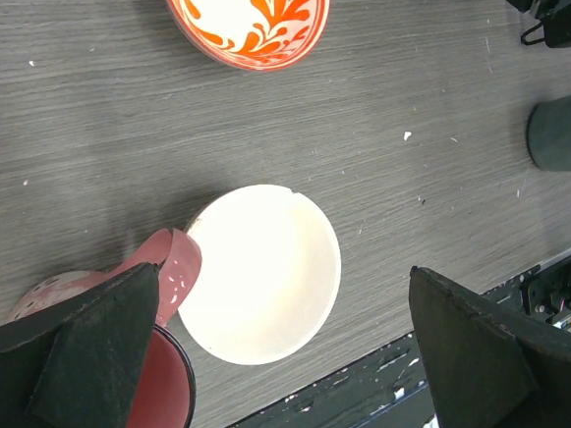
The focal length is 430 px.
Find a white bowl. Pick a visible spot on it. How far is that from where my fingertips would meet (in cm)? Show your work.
Where the fingertips would meet: at (282, 271), depth ≈ 14.9 cm
White bowl: at (256, 306), depth ≈ 31.6 cm
Forward = object depth - fingertip depth = 31.6 - 14.9 = 16.7 cm
Right of the fingertips ≈ -2.2 cm
Down from the fingertips ≈ 4.6 cm
Distance = √(forward² + right² + down²) = √(16.7² + (-2.2)² + 4.6²) = 17.5 cm
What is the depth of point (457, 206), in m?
0.443
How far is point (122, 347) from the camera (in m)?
0.116
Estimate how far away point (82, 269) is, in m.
0.277
